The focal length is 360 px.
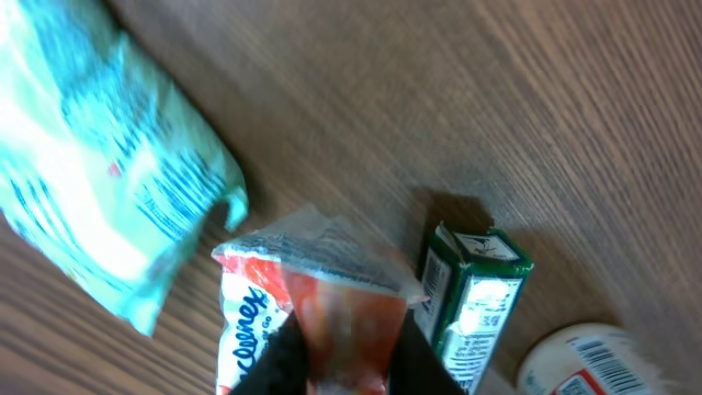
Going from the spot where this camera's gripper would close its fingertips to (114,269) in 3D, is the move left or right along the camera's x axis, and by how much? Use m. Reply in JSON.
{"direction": "left", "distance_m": 0.073}

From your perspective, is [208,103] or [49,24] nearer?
[49,24]

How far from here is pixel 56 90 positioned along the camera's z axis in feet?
0.317

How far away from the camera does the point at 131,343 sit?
0.549ft

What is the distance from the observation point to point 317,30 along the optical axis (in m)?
0.122

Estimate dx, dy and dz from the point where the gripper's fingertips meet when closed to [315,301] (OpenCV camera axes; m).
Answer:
(-0.007, -0.012, -0.021)

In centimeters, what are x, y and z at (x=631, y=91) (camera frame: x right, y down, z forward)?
(11.1, -4.2, 14.0)

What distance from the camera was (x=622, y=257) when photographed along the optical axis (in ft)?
0.559

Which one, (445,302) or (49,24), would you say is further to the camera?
(445,302)

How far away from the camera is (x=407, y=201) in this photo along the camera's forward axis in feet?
0.487

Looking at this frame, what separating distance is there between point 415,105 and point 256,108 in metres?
0.059

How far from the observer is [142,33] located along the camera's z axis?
11.7 cm

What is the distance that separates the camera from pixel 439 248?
0.461 feet

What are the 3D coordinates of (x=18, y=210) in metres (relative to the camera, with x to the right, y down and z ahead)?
(-0.102, 0.004, 0.107)

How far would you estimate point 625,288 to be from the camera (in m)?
0.178

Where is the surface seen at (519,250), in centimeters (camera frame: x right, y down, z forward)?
(6.7, 2.1, 14.2)

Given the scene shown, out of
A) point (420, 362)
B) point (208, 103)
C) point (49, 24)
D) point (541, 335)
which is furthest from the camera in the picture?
point (541, 335)

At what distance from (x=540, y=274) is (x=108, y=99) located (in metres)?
0.185

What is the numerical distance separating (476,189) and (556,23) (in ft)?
0.220

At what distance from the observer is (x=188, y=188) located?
0.107 m

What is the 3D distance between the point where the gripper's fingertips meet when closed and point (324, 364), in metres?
0.021

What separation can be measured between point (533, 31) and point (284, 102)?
0.094 metres

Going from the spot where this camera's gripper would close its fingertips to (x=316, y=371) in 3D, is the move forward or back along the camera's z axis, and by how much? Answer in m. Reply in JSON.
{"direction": "back", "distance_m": 0.019}

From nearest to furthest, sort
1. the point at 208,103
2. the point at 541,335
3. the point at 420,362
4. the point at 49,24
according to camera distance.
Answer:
the point at 420,362, the point at 49,24, the point at 208,103, the point at 541,335

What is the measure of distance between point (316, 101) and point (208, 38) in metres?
0.041

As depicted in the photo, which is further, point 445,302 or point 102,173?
point 445,302

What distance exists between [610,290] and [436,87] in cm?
14.0
